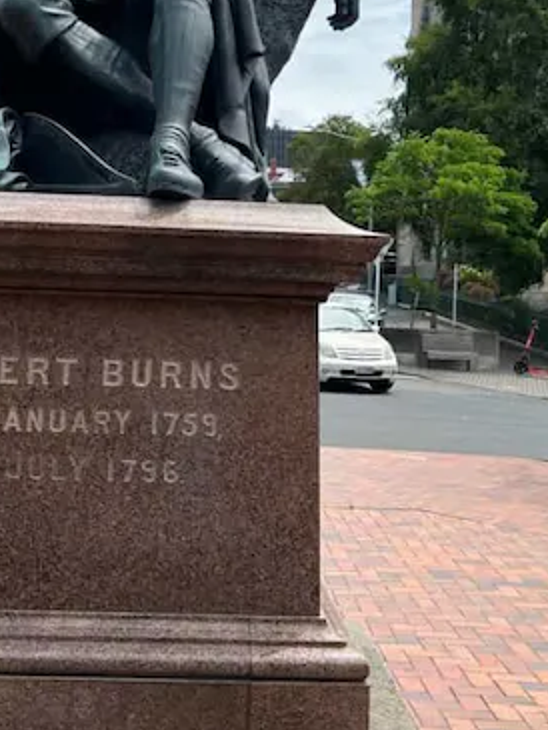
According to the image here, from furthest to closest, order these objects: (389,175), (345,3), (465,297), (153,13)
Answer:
(465,297), (389,175), (345,3), (153,13)

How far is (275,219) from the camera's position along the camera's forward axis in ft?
12.0

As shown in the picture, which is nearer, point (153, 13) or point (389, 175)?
point (153, 13)

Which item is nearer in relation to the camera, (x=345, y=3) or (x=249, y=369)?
(x=249, y=369)

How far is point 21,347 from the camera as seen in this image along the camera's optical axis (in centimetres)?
364

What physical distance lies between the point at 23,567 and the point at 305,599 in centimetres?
85

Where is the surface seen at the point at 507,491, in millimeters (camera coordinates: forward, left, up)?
(11628, -2222, -1177)

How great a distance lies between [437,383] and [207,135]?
23294mm

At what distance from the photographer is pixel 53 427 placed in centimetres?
365

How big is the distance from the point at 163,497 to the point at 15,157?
56.4 inches

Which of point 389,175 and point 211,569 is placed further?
point 389,175

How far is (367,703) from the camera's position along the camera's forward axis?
3608 millimetres

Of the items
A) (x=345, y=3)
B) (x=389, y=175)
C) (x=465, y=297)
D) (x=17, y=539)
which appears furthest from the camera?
(x=465, y=297)

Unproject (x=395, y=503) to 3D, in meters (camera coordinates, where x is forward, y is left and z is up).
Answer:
(10.49, -1.04, -1.16)

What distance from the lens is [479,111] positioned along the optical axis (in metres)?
36.8

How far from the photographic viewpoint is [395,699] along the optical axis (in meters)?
4.27

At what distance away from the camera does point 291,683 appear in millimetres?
3559

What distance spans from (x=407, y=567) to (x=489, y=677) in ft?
7.47

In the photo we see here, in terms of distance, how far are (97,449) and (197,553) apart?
43 centimetres

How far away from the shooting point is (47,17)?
4123 millimetres

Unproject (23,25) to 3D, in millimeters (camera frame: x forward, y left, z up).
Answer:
(4133, 901, 1215)

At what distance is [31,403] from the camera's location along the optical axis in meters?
3.64

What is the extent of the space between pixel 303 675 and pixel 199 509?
1.84ft
